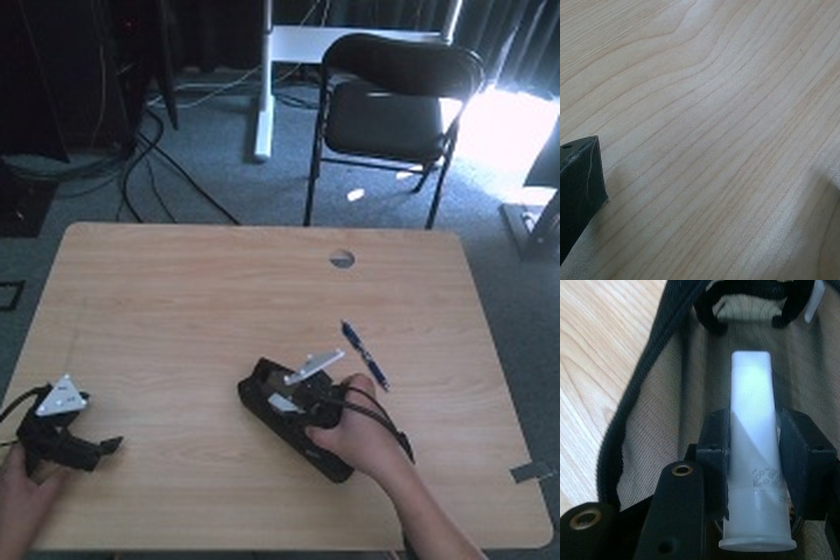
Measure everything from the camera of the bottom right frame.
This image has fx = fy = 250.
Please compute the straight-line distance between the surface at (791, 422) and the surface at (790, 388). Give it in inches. around 2.7 in
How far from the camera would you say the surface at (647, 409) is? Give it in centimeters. around 15.6 cm
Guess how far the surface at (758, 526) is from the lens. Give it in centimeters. around 8.0 cm
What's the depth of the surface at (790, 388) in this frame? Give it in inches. around 5.9 in
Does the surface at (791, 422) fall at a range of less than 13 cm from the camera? yes
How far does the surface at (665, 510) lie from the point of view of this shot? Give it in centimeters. around 5.9 cm
